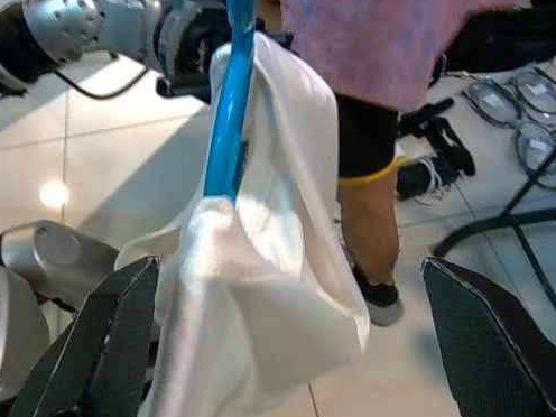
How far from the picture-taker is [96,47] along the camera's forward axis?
34.1cm

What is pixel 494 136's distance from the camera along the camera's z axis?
1.324 metres

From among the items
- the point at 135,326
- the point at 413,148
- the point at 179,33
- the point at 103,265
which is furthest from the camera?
the point at 413,148

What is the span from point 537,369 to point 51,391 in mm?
74

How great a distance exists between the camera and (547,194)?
3.980 feet

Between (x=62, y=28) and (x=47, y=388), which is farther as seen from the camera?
(x=62, y=28)

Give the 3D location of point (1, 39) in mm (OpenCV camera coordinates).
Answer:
(-210, -128, 336)

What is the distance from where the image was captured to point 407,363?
98.7 cm

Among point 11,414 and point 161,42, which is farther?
point 161,42

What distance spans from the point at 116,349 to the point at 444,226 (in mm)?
1178

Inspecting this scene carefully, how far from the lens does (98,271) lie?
0.509 meters

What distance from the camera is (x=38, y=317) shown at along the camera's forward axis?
0.412 metres

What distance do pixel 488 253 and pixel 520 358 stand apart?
1.149 metres

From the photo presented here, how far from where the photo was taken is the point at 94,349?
0.072 m

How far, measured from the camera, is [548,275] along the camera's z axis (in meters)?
1.036

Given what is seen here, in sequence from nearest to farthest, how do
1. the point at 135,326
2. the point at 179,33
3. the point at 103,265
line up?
the point at 135,326 → the point at 179,33 → the point at 103,265

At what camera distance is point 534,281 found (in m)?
1.076

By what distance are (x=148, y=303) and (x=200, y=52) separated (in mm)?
265

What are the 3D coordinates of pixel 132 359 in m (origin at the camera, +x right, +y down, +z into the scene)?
(-0.028, 0.029, 0.085)

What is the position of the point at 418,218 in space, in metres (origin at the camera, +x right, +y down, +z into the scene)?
(0.357, 0.025, 1.186)

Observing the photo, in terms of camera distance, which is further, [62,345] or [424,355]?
[424,355]

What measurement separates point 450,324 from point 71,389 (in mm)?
75
